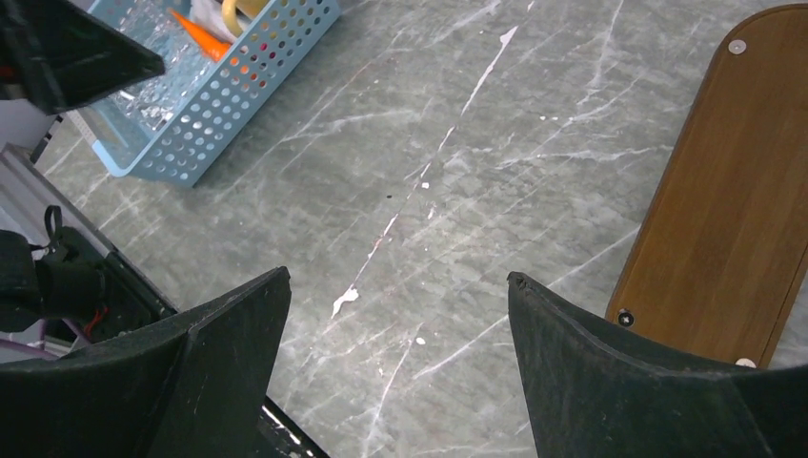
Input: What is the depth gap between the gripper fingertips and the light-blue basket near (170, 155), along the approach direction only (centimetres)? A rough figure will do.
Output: approximately 25 cm
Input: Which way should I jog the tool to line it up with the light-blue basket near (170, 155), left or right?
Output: left
